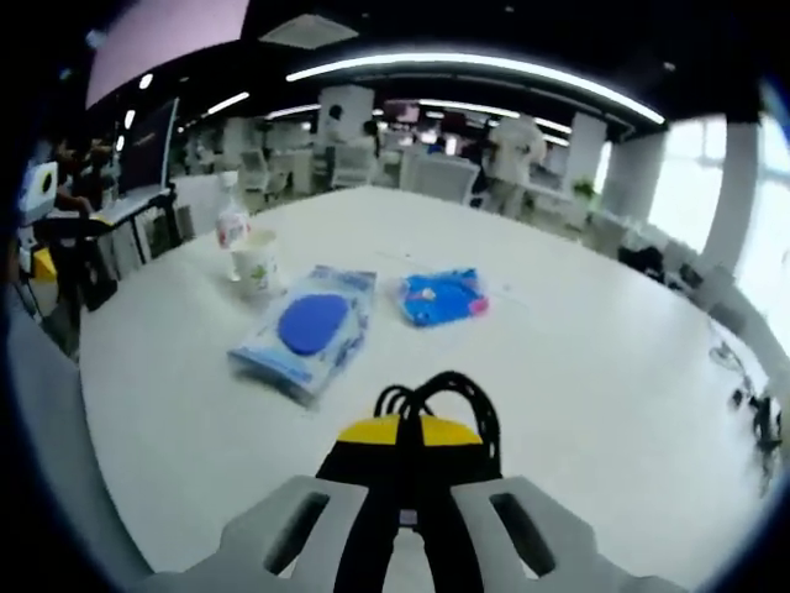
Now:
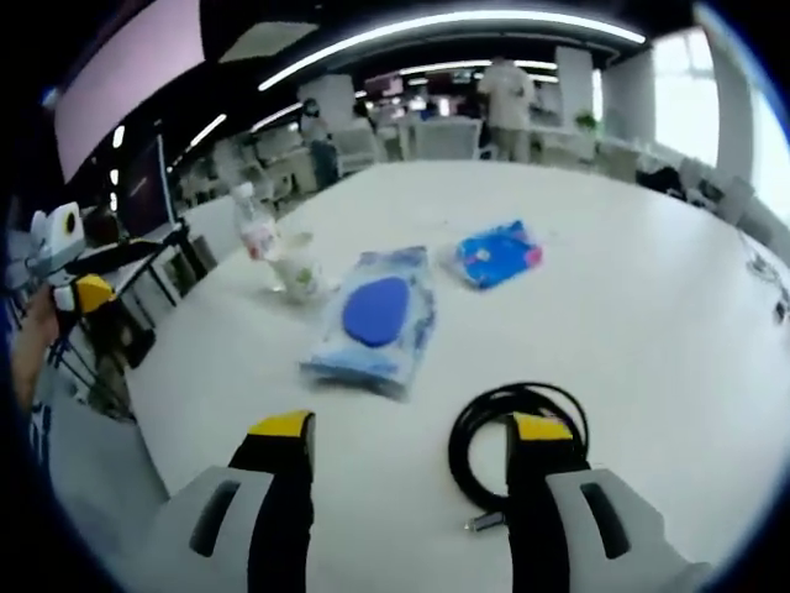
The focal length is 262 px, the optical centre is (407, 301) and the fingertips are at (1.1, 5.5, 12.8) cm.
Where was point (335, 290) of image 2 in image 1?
[282, 293]
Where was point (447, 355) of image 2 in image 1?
[363, 378]
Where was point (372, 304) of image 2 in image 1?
[309, 315]
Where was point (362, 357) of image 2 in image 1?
[284, 359]
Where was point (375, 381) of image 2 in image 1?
[288, 384]
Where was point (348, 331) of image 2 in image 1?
[280, 333]
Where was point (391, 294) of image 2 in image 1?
[330, 310]
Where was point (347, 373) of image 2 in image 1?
[265, 370]
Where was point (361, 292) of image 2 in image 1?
[304, 301]
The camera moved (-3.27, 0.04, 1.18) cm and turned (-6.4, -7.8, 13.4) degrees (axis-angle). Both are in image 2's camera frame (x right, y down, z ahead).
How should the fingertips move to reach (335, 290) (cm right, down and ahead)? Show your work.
In image 1: (282, 293)
Lens distortion: too large to triangulate
Depth ≈ 33.0 cm
Right of the camera ≈ -9.3 cm
Down from the camera ≈ -1.3 cm
Offset = (right, down, depth) − fingertips = (-9.3, -1.3, 33.0) − (1.1, 5.5, 12.8) = (-10.4, -6.8, 20.2) cm
Between the fingers? no
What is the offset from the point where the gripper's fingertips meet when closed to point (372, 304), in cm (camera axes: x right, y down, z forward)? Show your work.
In image 1: (309, 315)
Lens distortion: too large to triangulate
Depth ≈ 30.5 cm
Right of the camera = (x − centre x) × depth / focal length = (372 − 407) × 30.5 / 262 = -4.1 cm
Down from the camera = (y − centre y) × depth / focal length = (304 − 301) × 30.5 / 262 = 0.3 cm
Offset = (right, down, depth) − fingertips = (-4.1, 0.3, 30.5) − (1.1, 5.5, 12.8) = (-5.2, -5.2, 17.7) cm
Between the fingers? no
